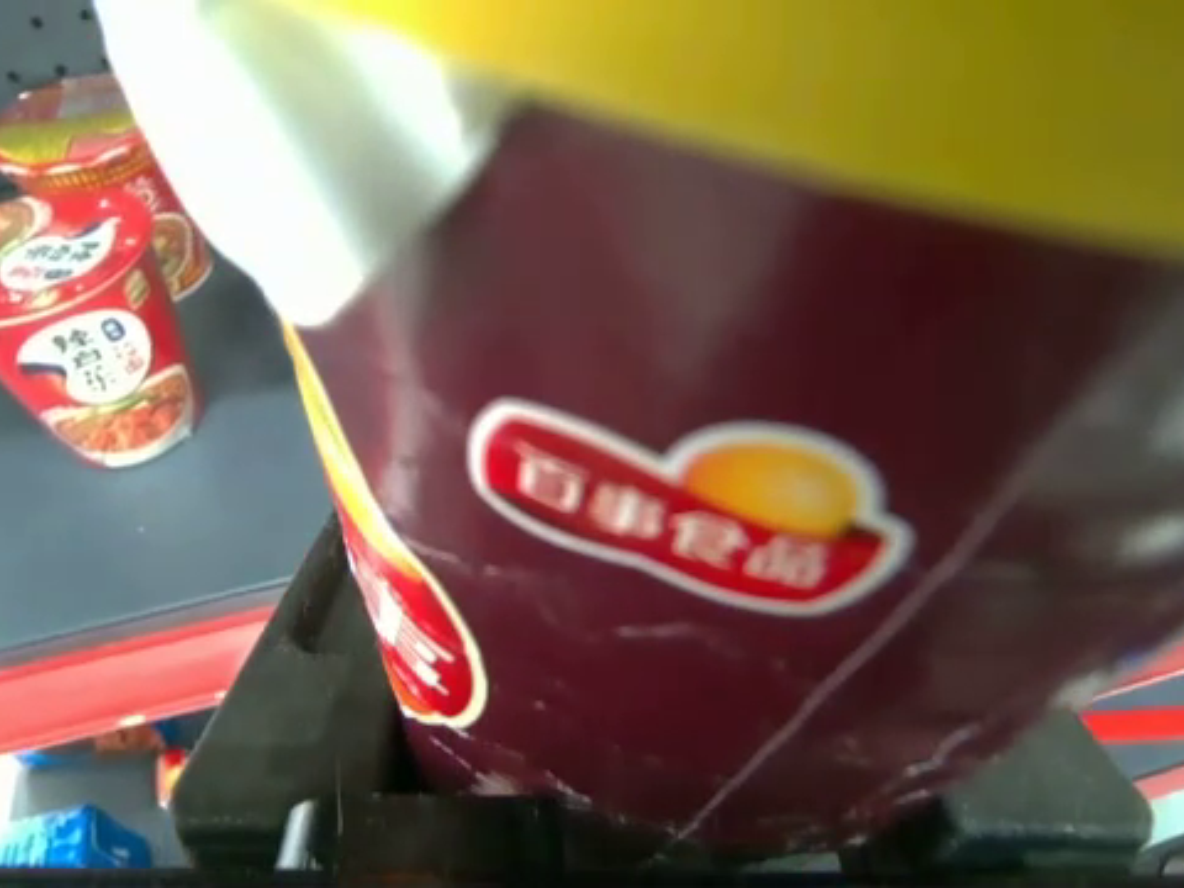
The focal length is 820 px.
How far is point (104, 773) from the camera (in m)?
0.651
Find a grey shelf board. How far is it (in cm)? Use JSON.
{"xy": [16, 551], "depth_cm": 36.0}
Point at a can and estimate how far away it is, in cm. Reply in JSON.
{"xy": [38, 282], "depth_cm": 31.8}
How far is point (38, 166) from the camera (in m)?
0.380
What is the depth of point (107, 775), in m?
0.650
